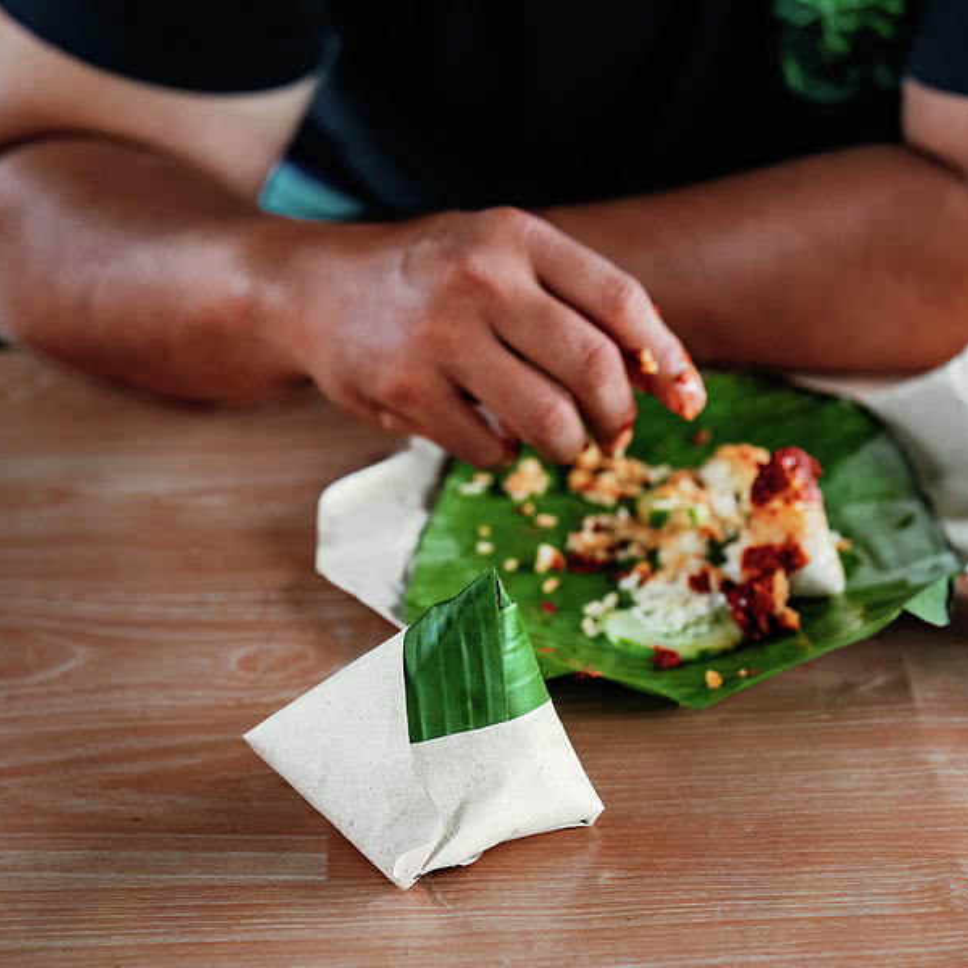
Measured point to point, the cooked food on leaf @ [702, 547] and the white paper wrapping @ [910, 407] are 12 cm apart.
